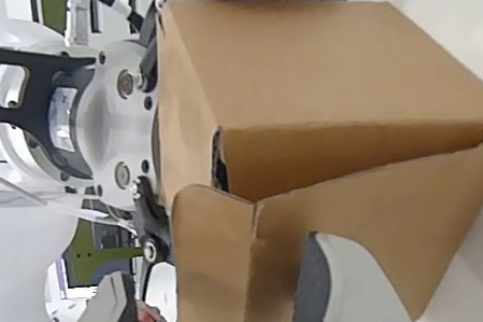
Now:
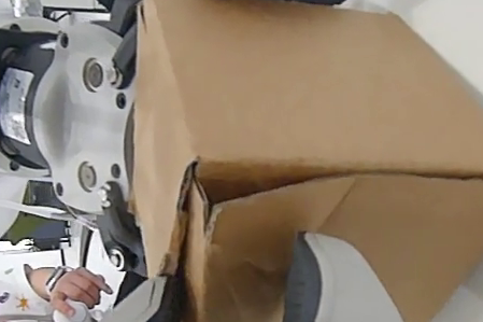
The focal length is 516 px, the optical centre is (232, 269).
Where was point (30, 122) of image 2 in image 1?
[74, 131]
